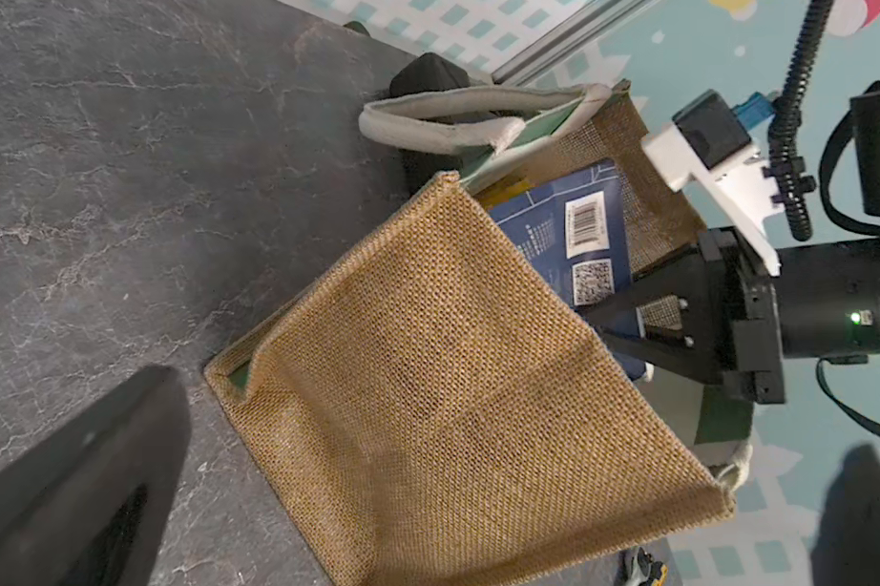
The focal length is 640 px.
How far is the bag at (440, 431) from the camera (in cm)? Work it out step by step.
Actual size: about 16.3 cm
Edges: (318, 282), (553, 570)
Apparent size = sqrt((553 - 318)^2 + (570 - 282)^2) = 372 px
Depth = focal length * actual size / apparent size = 640 * 16.3 / 372 = 28.0 cm
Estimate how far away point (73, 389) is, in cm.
32.8
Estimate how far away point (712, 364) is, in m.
0.319
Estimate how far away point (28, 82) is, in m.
0.388
